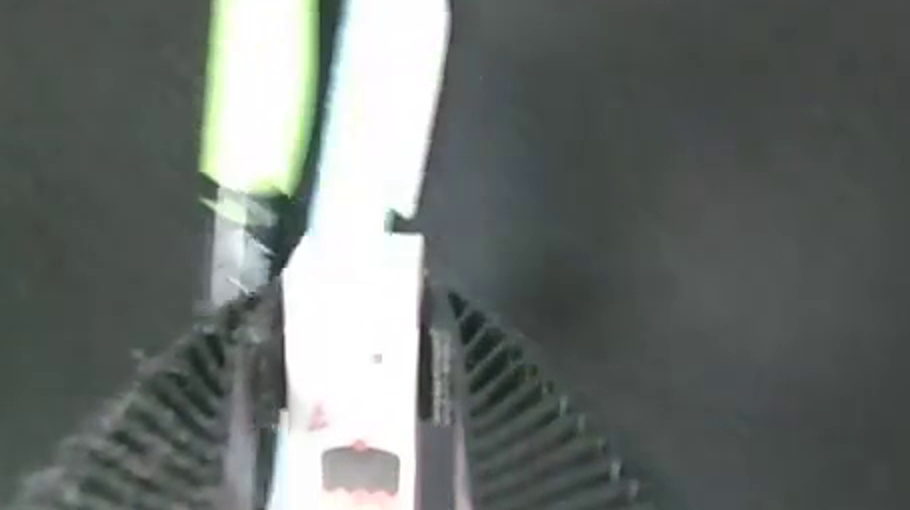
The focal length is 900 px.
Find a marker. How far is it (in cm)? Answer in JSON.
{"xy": [259, 65], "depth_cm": 15.5}
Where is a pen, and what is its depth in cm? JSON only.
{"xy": [379, 85], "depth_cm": 15.9}
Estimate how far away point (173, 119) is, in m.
0.168
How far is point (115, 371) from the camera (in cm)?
18.5
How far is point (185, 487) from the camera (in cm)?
9.2
